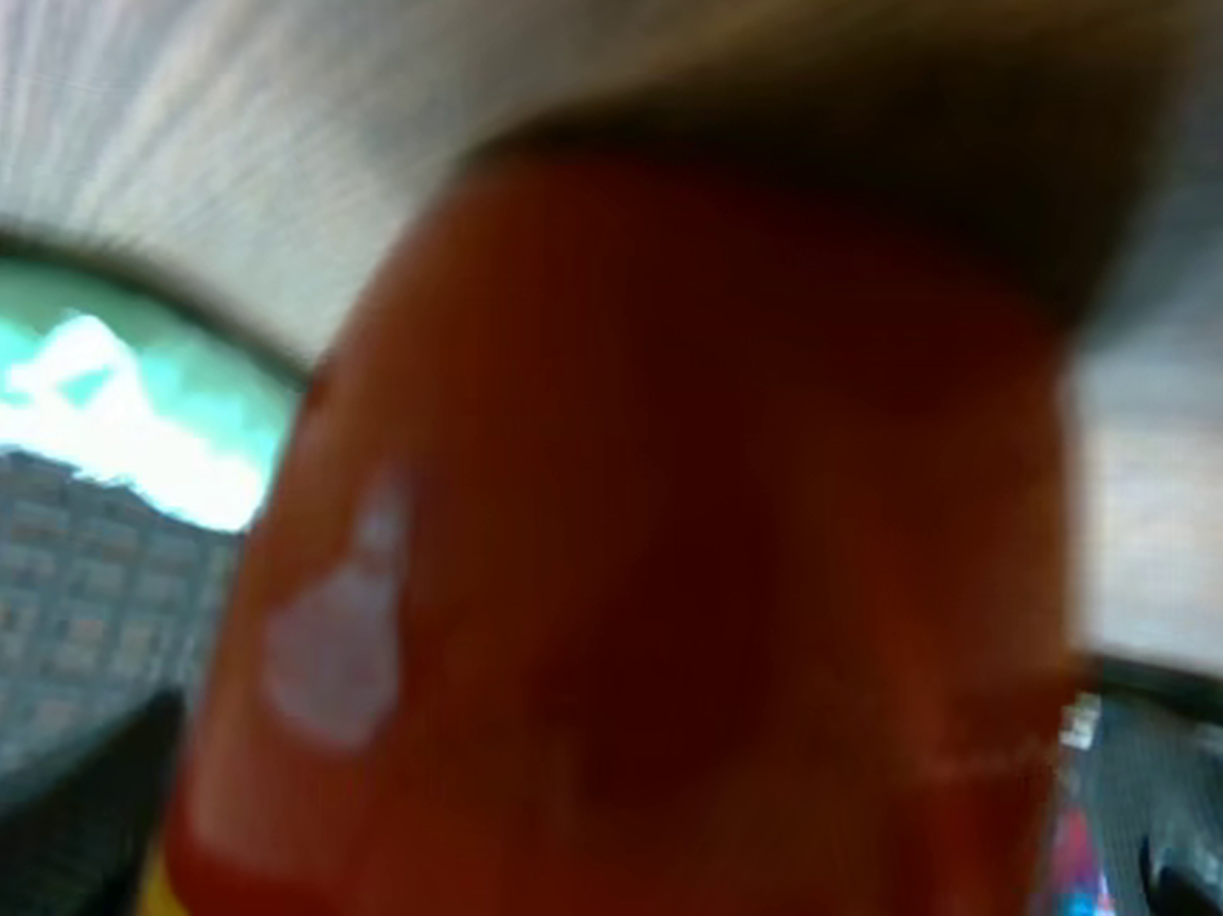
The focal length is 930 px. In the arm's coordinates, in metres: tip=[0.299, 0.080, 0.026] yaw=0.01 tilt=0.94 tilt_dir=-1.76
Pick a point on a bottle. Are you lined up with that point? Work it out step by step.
Bottle: at (649, 547)
Where the gripper would land, going straight down: (737, 370)
Error right in the picture ≈ -0.004 m
Error up in the picture ≈ 0.045 m (measured parallel to the ground, though from here the point appears below the landing spot)
Picture right, in the arm's axes = (cos(yaw), sin(yaw)) = (cos(0.01), sin(0.01)) = (1.000, 0.010)
Picture up, in the arm's axes = (-sin(yaw), cos(yaw)) = (-0.010, 1.000)
Move = error right × picture right + error up × picture up = -0.004 × (1.000, 0.010) + 0.045 × (-0.010, 1.000) = (-0.004, 0.045) m
New position = tip + move = (0.299, 0.080) + (-0.004, 0.045) = (0.295, 0.125) m
Distance to move = √((-0.004)² + 0.045²) = 0.045 m
Lined up (within 0.02 m)? 0.045 ≥ 0.02, so no
